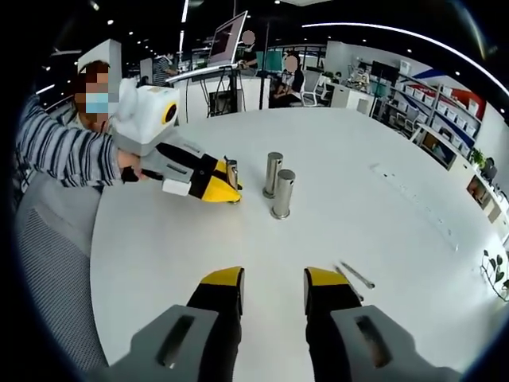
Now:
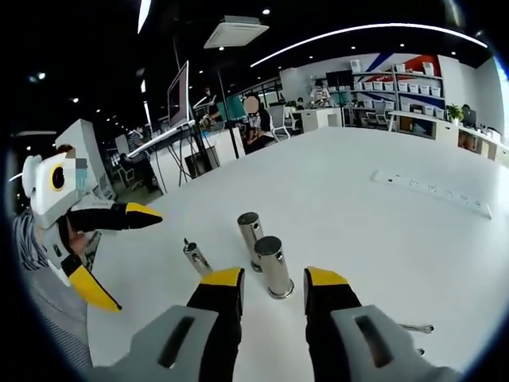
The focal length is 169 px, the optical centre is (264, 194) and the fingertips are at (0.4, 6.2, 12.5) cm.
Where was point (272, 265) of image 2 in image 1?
[285, 189]
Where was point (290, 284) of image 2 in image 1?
[288, 211]
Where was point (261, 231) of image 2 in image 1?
[280, 167]
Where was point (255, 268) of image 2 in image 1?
[266, 195]
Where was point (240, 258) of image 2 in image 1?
[256, 184]
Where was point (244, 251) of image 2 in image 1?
[262, 180]
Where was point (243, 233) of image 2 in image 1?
[268, 164]
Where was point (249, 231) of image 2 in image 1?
[273, 164]
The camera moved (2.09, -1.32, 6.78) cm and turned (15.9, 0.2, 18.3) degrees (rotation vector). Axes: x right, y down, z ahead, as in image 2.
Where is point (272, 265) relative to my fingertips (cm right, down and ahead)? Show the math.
In image 1: (285, 189)
Lens distortion: too large to triangulate
Estimated depth ≈ 11.2 cm
Right of the camera ≈ 0.5 cm
Down from the camera ≈ 5.0 cm
Offset = (right, down, depth) - fingertips = (0.5, 5.0, 11.2) - (0.4, 6.2, 12.5) = (0.1, -1.2, -1.3) cm
Between the fingers? maybe
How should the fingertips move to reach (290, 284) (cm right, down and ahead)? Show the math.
In image 1: (288, 211)
Lens distortion: too large to triangulate
Estimated depth ≈ 13.9 cm
Right of the camera ≈ 2.4 cm
Down from the camera ≈ 8.3 cm
Offset = (right, down, depth) - fingertips = (2.4, 8.3, 13.9) - (0.4, 6.2, 12.5) = (2.0, 2.1, 1.4) cm
Between the fingers? no
